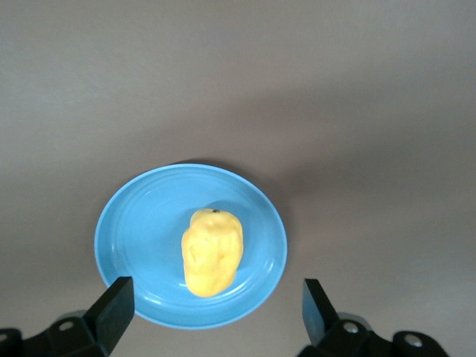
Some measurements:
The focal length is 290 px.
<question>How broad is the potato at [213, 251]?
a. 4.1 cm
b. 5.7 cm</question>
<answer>b</answer>
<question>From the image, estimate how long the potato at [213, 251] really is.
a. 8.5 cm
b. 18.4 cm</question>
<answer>a</answer>
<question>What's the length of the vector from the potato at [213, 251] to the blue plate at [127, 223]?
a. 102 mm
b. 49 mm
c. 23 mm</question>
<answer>a</answer>
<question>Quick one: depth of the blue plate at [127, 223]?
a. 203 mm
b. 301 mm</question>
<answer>b</answer>
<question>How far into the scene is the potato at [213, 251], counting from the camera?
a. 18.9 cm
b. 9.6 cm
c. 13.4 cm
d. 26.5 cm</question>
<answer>d</answer>
